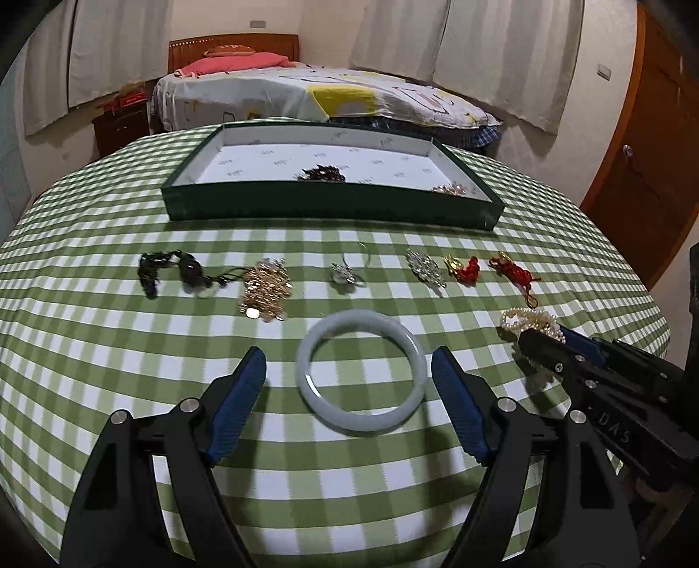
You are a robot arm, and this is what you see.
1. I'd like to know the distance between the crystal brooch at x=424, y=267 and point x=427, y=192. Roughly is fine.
The distance of the crystal brooch at x=424, y=267 from point x=427, y=192 is about 3 in.
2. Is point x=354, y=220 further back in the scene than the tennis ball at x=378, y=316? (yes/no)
I can't find the tennis ball in this picture.
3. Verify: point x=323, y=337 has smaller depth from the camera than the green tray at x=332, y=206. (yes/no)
Yes.
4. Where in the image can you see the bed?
x=328, y=96
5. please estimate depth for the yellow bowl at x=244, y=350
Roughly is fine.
The camera can't see the yellow bowl from here.
